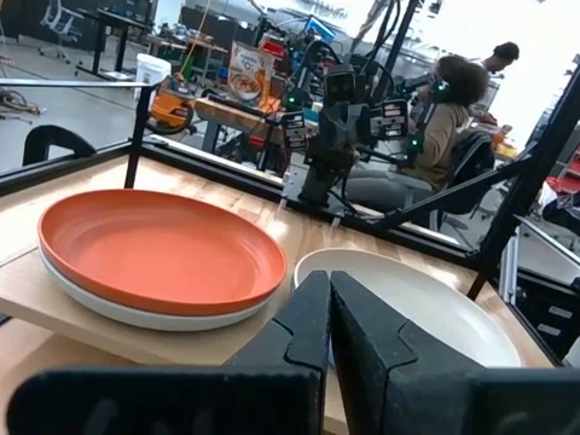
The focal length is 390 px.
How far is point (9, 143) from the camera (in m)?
2.693
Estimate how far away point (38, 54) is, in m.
4.755
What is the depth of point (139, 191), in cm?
39.7
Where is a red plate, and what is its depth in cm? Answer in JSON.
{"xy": [162, 253], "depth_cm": 35.1}
